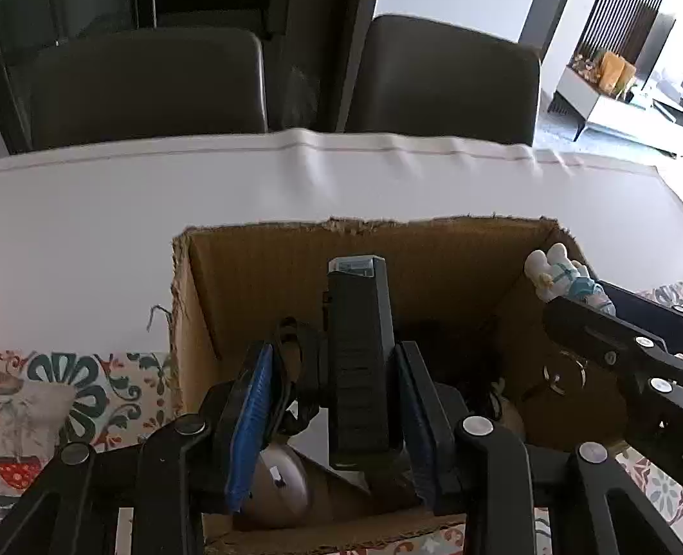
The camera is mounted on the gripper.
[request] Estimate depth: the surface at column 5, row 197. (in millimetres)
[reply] About 356 millimetres.
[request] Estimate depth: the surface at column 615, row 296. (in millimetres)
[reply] About 144 millimetres.
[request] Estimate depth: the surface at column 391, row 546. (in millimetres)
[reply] About 236 millimetres.
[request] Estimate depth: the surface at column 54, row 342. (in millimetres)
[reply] About 278 millimetres.
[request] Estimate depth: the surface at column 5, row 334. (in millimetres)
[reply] About 268 millimetres.
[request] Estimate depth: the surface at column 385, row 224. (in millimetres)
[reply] About 204 millimetres.
